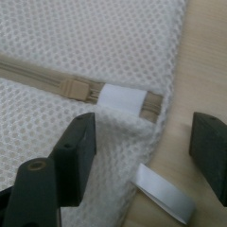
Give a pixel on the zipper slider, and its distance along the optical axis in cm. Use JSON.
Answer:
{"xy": [72, 87], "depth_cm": 11.2}

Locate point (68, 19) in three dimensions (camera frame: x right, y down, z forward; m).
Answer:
(-0.028, -0.060, 0.132)

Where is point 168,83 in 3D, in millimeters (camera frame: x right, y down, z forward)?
(28, -15, 103)

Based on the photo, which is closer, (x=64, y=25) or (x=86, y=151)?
(x=86, y=151)

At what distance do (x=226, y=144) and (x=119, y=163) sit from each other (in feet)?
0.157

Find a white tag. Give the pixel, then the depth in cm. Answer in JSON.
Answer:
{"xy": [163, 192], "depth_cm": 8.9}

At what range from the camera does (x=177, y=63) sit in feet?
0.374

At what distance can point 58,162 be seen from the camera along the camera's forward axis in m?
0.069

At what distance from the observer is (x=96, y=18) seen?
129mm

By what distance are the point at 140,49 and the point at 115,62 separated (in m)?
0.016

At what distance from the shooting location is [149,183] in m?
0.091

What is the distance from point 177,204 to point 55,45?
10.9 cm

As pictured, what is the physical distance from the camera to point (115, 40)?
0.394 ft

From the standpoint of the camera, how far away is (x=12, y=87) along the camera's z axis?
0.123 metres

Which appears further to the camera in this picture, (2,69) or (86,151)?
(2,69)

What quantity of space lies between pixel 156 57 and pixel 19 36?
87mm

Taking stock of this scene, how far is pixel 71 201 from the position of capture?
7.1 cm

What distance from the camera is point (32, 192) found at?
0.187ft
